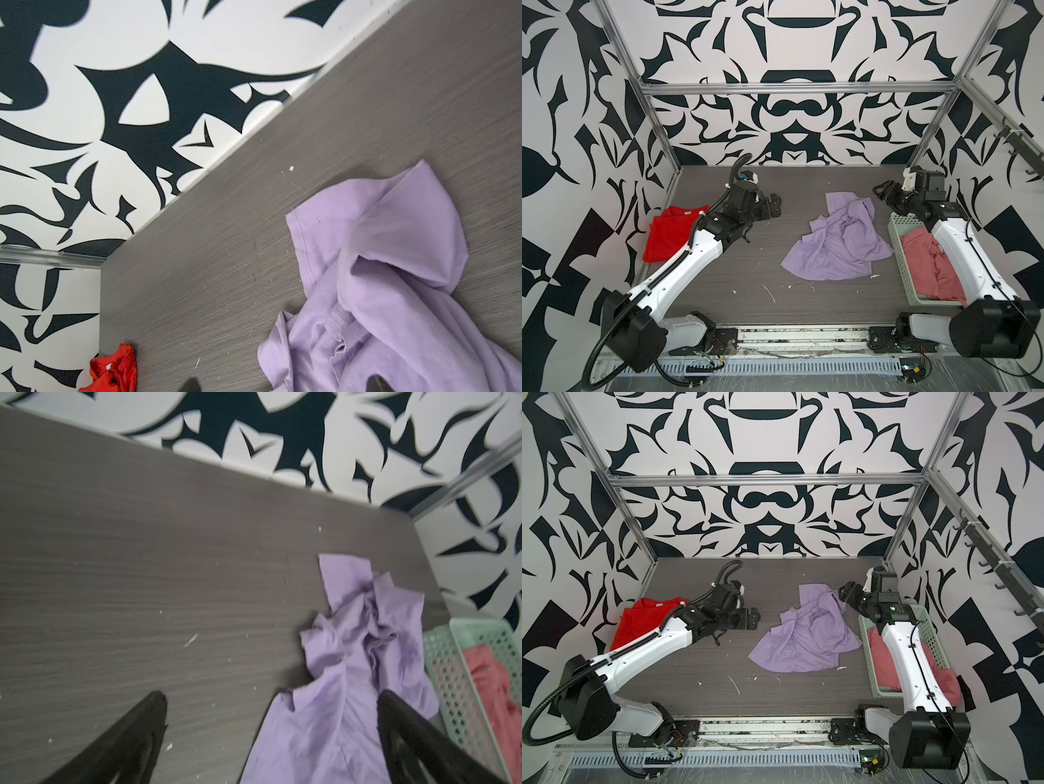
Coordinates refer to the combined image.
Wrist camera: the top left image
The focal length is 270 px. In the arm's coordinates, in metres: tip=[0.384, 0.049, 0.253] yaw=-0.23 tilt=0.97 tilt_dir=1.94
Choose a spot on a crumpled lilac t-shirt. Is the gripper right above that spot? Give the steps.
Crumpled lilac t-shirt: pixel (397, 323)
Spot straight below the gripper: (417, 345)
Offset right in the image ~ -0.011 m
Offset up in the image ~ 0.017 m
Image right, in the arm's axes = (cos(yaw), sin(yaw)) = (cos(-0.23), sin(-0.23)) = (0.974, -0.228)
Image up, in the arm's axes = (-sin(yaw), cos(yaw)) = (0.228, 0.974)
Move = offset right * image right + offset up * image up = -0.011 * (0.974, -0.228) + 0.017 * (0.228, 0.974) = (-0.007, 0.019) m
Target = tip + move = (0.384, 0.049) + (-0.007, 0.019) = (0.377, 0.068) m
Length of the move = sqrt((-0.007)**2 + 0.019**2) = 0.02025 m
Lined up (within 0.02 m)? 0.02025 >= 0.02, so no
